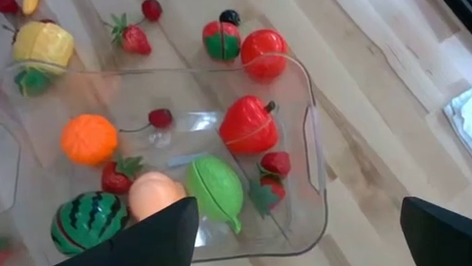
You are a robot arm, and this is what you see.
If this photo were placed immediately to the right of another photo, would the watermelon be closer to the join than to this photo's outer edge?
yes
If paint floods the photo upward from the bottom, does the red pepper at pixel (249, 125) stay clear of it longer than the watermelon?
yes
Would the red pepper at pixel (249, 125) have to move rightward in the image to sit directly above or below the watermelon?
no
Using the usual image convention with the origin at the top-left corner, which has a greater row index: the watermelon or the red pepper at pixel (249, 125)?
the watermelon
